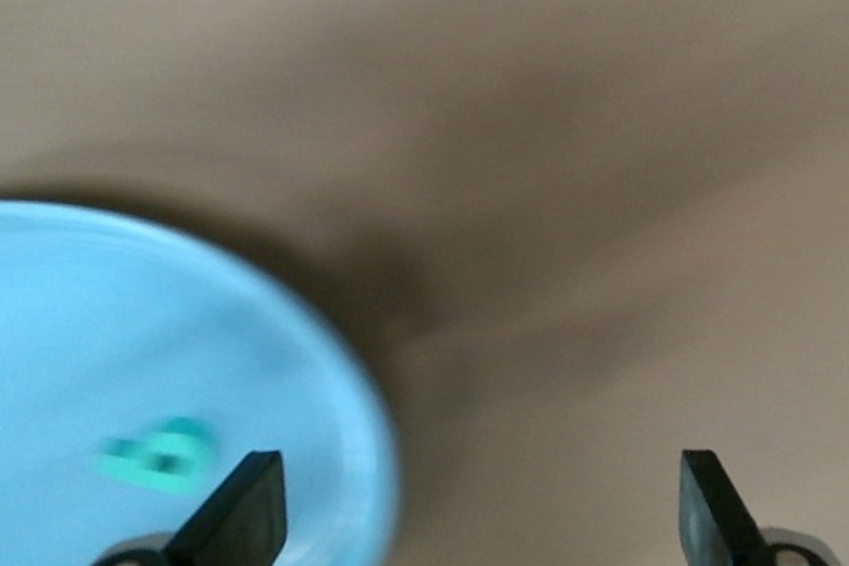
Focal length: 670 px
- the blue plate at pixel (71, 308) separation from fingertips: 0.137m
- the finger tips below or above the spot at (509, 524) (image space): above
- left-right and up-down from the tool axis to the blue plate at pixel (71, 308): left 0.128m and up 0.029m
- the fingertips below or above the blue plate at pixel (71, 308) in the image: below
